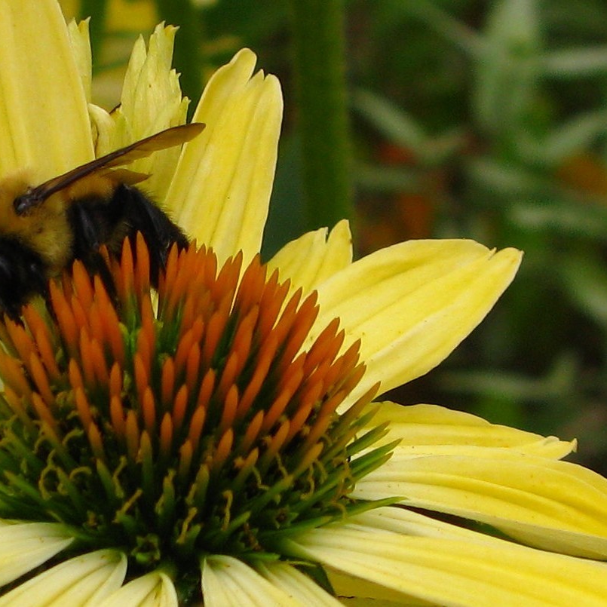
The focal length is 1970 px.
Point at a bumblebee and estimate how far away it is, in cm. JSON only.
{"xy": [57, 228], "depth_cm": 12.8}
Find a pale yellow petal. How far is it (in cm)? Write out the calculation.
Pixel: (413, 304)
Endpoints: (307, 344), (520, 254)
Size in pixels = √((520 − 307)² + (344 − 254)²) = 231 px
Actual size ≈ 1.6 cm
Depth = focal length × actual size ÷ size in pixels = 1970 × 1.6 ÷ 231 = 13.6 cm
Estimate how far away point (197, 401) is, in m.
0.127
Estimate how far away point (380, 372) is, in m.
0.137
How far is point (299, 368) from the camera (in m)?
0.127
